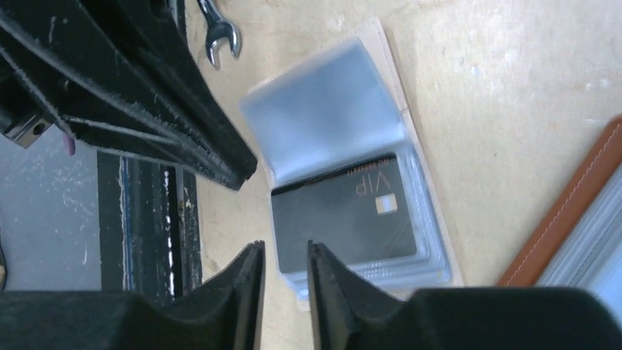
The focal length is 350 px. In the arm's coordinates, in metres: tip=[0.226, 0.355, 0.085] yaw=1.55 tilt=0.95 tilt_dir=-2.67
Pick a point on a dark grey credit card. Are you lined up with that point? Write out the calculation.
Dark grey credit card: at (342, 210)
Going straight down, the gripper lands at: (340, 245)
Error right in the picture ≈ 0.001 m
Error up in the picture ≈ 0.020 m
Picture right, in the arm's axes = (cos(yaw), sin(yaw)) = (cos(1.55), sin(1.55)) = (0.021, 1.000)
Picture up, in the arm's axes = (-sin(yaw), cos(yaw)) = (-1.000, 0.021)
Move = error right × picture right + error up × picture up = 0.001 × (0.021, 1.000) + 0.020 × (-1.000, 0.021) = (-0.020, 0.001) m
Target = tip + move = (0.226, 0.355) + (-0.020, 0.001) = (0.206, 0.356) m
Distance to move = √((-0.020)² + 0.001²) = 0.02002 m
Lined up (within 0.02 m)? 0.02002 ≥ 0.02, so no
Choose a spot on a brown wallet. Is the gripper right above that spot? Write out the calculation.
Brown wallet: at (600, 165)
Going straight down, the gripper lands at: (340, 245)
Error right in the picture ≈ 0.113 m
Error up in the picture ≈ 0.039 m
Picture right, in the arm's axes = (cos(yaw), sin(yaw)) = (cos(1.55), sin(1.55)) = (0.021, 1.000)
Picture up, in the arm's axes = (-sin(yaw), cos(yaw)) = (-1.000, 0.021)
Move = error right × picture right + error up × picture up = 0.113 × (0.021, 1.000) + 0.039 × (-1.000, 0.021) = (-0.037, 0.114) m
Target = tip + move = (0.226, 0.355) + (-0.037, 0.114) = (0.189, 0.469) m
Distance to move = √((-0.037)² + 0.114²) = 0.120 m
Lined up (within 0.02 m)? 0.120 ≥ 0.02, so no
